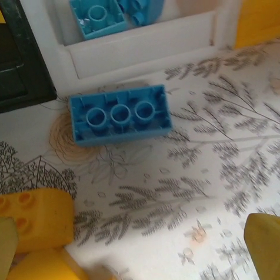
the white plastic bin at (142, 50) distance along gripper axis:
8 cm
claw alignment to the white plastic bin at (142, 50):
right 1 cm; up 6 cm
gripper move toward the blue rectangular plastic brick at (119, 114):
left 1 cm; up 2 cm; forward 8 cm
